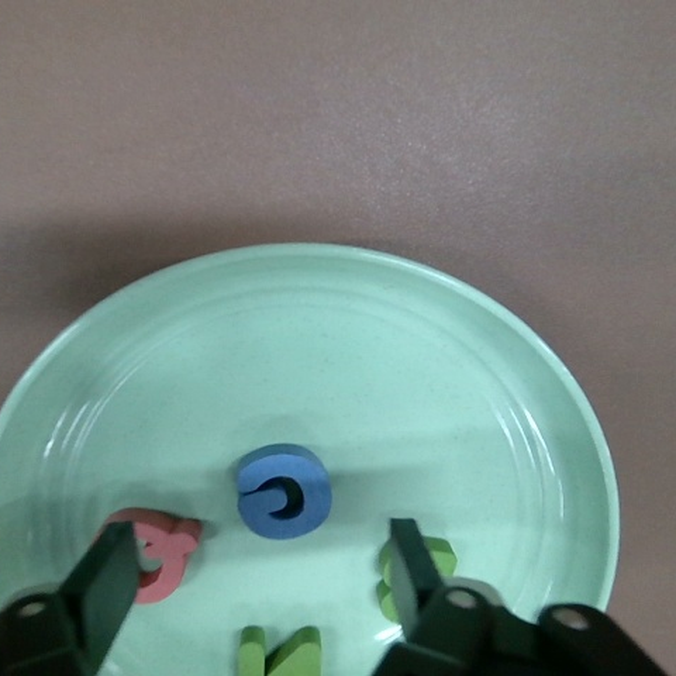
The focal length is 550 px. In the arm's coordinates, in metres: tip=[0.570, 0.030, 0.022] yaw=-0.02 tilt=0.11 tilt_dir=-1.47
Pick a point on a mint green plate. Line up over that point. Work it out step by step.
Mint green plate: at (442, 418)
Going straight down, the gripper lands at: (263, 513)
Offset right in the image ≈ 0.059 m
Offset up in the image ≈ 0.029 m
Image right, in the arm's axes = (cos(yaw), sin(yaw)) = (cos(-0.02), sin(-0.02)) = (1.000, -0.020)
Image up, in the arm's axes = (-sin(yaw), cos(yaw)) = (0.020, 1.000)
Move = offset right × image right + offset up × image up = 0.059 × (1.000, -0.020) + 0.029 × (0.020, 1.000) = (0.060, 0.028) m
Target = tip + move = (0.570, 0.030) + (0.060, 0.028) = (0.630, 0.058) m
Distance to move = √(0.060² + 0.028²) = 0.066 m
Already lined up (within 0.02 m)? 0.066 ≥ 0.02, so no
